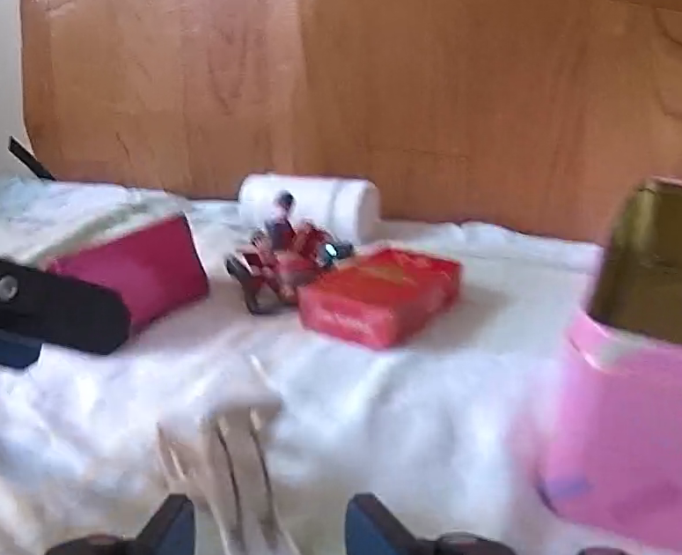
foreground pick, pixel (453, 486) vs pixel (304, 21): Pixel (453, 486).
pixel (268, 108) z distance from camera: 22.3 inches.
farthest of pixel (517, 200) and pixel (677, 405): Pixel (517, 200).
measured depth of pixel (408, 191): 21.8 inches.
pixel (365, 373) z distance from camera: 11.8 inches.
3D dist pixel (453, 486) to pixel (677, 405): 3.3 inches.
